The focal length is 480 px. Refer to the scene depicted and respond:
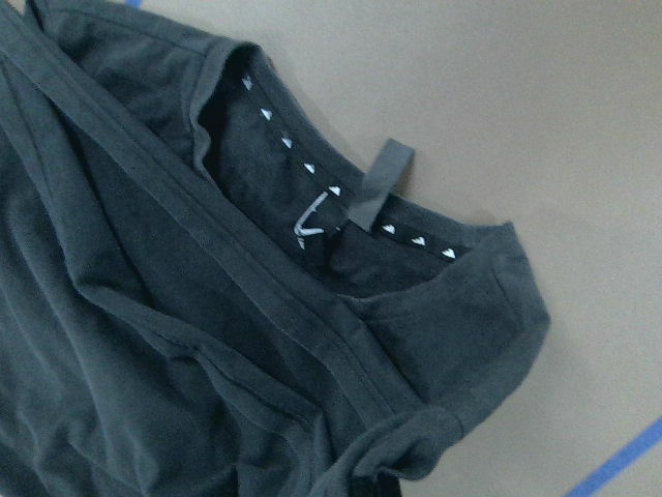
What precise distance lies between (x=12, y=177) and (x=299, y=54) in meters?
0.206

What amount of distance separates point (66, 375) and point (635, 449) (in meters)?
0.358

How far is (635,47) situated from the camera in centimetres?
24.2

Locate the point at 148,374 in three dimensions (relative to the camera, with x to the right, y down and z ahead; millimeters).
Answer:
(-116, 80, 301)

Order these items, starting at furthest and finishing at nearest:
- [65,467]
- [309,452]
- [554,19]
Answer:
[65,467]
[309,452]
[554,19]

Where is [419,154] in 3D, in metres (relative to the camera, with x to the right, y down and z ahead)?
(0.050, -0.053, 0.274)

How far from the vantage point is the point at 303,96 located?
0.283 metres

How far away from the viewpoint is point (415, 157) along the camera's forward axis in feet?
0.901

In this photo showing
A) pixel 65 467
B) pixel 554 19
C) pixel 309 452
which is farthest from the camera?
pixel 65 467

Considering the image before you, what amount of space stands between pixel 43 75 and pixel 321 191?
0.192 metres

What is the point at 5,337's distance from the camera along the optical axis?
1.096ft

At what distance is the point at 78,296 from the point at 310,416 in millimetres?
167

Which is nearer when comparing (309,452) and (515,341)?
(515,341)

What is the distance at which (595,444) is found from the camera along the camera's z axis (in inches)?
10.98

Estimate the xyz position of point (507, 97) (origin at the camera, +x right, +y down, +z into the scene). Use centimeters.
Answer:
(9.5, -8.1, 25.9)

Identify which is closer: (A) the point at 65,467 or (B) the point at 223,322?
(B) the point at 223,322

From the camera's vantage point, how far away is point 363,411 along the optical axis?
0.899ft

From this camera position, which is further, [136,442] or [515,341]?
[136,442]

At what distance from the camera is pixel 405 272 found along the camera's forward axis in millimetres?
281

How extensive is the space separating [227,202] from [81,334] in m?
0.127

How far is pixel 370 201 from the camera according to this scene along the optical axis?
0.275m

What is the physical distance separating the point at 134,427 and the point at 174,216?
0.132 m

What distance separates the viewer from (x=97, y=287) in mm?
301
